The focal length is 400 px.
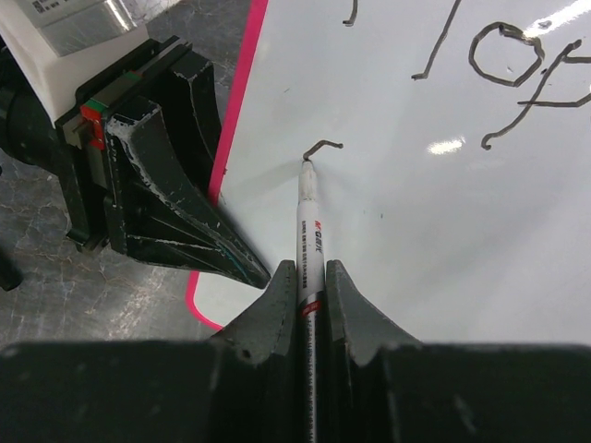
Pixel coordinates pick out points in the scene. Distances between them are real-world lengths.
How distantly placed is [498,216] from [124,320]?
0.27 meters

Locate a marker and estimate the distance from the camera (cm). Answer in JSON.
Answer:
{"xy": [309, 216], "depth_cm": 15.6}

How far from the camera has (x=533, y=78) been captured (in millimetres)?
141

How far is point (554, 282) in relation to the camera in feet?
0.63

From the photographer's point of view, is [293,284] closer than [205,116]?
Yes

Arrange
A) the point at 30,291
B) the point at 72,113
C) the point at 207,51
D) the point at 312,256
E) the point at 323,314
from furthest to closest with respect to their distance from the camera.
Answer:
the point at 207,51 > the point at 30,291 > the point at 72,113 > the point at 312,256 > the point at 323,314

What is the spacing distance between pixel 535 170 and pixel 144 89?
0.17 m

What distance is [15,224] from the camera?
30.9 cm

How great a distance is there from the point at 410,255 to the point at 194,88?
0.433 ft

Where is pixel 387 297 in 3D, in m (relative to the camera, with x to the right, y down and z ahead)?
(0.053, 0.044, 0.226)

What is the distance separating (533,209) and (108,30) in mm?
178

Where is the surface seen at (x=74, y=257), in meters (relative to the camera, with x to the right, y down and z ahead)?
(-0.166, 0.027, 0.309)

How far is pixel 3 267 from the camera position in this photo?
0.30m

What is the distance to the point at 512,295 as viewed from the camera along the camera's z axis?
0.20 m

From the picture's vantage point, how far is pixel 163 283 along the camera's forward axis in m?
0.31

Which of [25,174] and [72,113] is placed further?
[25,174]

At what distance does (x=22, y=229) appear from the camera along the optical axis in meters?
0.31

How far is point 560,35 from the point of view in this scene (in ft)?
0.43
